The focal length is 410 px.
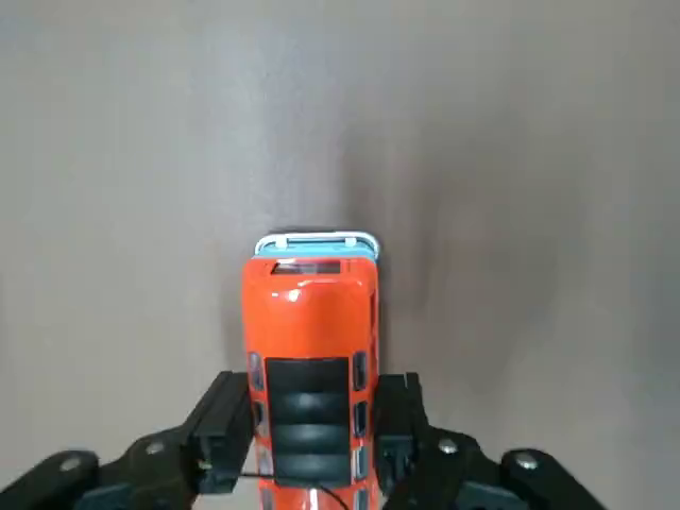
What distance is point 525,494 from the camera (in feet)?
0.284

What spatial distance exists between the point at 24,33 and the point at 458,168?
0.585ft

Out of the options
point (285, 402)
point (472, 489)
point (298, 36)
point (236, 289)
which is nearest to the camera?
point (472, 489)

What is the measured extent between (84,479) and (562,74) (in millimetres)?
194

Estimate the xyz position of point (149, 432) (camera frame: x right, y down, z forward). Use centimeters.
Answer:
(-9.4, 8.4, 19.7)

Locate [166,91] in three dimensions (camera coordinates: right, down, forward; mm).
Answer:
(-70, -67, 163)

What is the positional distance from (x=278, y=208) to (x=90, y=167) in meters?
0.081

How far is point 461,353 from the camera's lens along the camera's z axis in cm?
18.2

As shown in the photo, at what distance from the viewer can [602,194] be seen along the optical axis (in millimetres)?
164

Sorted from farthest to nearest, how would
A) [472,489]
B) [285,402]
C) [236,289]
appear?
[236,289]
[285,402]
[472,489]

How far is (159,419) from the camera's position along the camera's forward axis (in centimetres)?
19.5

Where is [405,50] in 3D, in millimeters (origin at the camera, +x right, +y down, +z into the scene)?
(24, -80, 156)

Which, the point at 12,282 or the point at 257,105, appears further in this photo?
the point at 12,282

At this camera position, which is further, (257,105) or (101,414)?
(101,414)

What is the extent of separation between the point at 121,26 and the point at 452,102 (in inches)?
5.18

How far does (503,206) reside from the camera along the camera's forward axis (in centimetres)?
16.7

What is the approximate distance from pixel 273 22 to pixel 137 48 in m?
0.055

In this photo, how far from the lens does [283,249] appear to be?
15.2 centimetres

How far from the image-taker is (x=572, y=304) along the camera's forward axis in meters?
0.175

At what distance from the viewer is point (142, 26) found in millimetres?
158

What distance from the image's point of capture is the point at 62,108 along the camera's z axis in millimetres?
166

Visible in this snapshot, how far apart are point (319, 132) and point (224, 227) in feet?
0.184

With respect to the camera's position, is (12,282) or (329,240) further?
(12,282)
